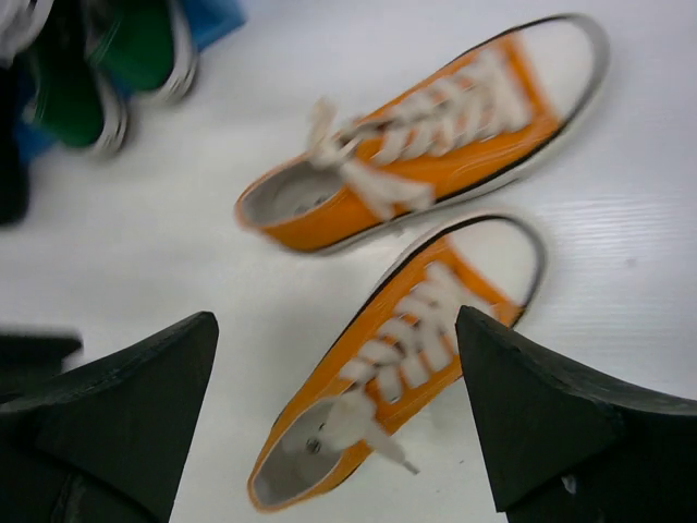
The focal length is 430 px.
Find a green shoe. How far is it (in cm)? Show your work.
Pixel: (138, 38)
Opposite edges: (87, 51), (196, 51)
Apparent size = 196 - 87 = 109 px
Physical size ≈ 8.6 cm
Depth = focal length * physical size / apparent size = 430 * 8.6 / 109 = 33.9 cm
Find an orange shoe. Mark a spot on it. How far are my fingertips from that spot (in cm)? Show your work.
Where the fingertips would meet: at (335, 320), depth ≈ 14.9 cm
Orange shoe: at (393, 360), depth ≈ 25.1 cm
Ahead = object depth - fingertip depth = 25.1 - 14.9 = 10.2 cm
Right of the fingertips ≈ 3.0 cm
Down from the fingertips ≈ 3.6 cm
Total distance = sqrt(ahead^2 + right^2 + down^2) = sqrt(10.2^2 + 3.0^2 + 3.6^2) = 11.2 cm
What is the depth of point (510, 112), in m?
0.246
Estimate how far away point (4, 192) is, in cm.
41.4
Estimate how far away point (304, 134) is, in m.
0.343
